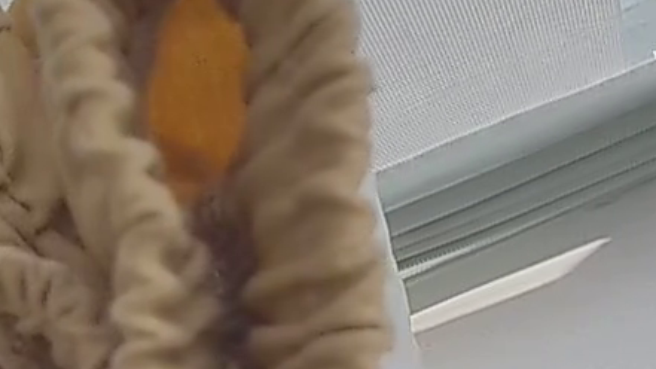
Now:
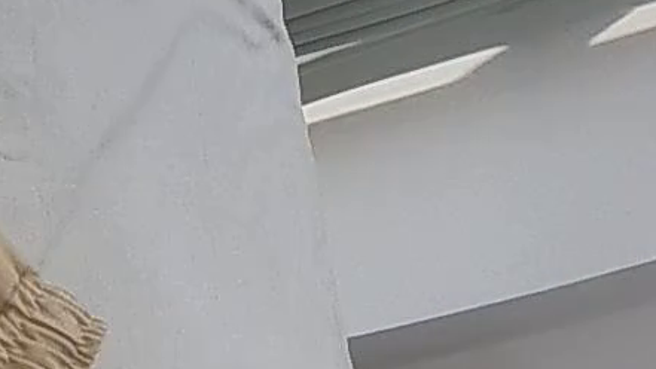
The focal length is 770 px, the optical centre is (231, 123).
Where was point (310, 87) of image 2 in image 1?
[422, 298]
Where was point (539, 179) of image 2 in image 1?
[655, 362]
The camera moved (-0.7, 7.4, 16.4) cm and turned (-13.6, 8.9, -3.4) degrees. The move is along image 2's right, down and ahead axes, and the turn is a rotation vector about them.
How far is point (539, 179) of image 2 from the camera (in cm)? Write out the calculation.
Same point in image 1: (655, 362)
Lens distortion: too large to triangulate
Depth ~ 188.9 cm
